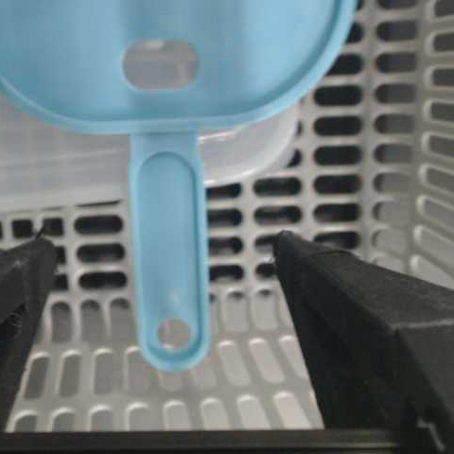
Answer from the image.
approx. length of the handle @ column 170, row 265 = 8.1 centimetres
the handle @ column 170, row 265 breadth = 2.5 centimetres
